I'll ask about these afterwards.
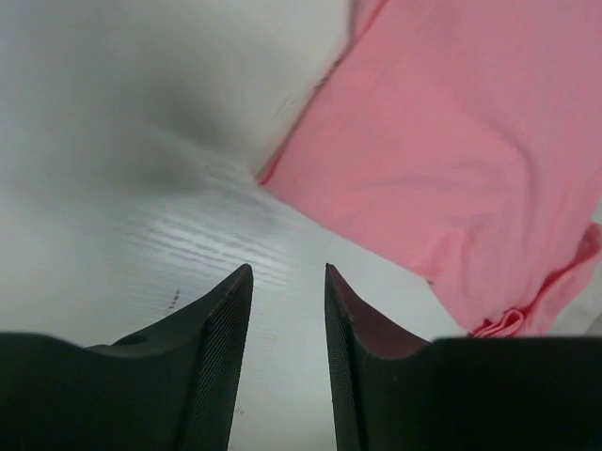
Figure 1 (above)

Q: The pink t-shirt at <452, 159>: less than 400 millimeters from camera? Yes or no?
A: yes
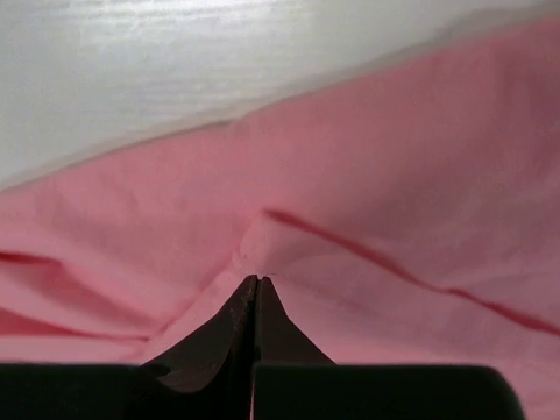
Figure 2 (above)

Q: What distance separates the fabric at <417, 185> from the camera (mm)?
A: about 143 millimeters
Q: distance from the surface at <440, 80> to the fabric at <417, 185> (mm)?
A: about 31 millimeters
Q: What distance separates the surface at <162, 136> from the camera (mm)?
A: about 159 millimeters
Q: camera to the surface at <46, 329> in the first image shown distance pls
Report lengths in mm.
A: about 158 millimeters
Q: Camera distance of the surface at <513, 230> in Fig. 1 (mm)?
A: about 333 millimeters
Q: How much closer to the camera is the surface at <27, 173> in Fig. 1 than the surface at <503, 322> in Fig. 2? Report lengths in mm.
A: 31 millimeters
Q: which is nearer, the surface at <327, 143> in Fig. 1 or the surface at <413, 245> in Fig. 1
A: the surface at <327, 143> in Fig. 1
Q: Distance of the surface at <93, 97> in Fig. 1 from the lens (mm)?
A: about 127 millimeters
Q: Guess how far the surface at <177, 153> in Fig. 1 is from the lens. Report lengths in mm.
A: about 150 millimeters
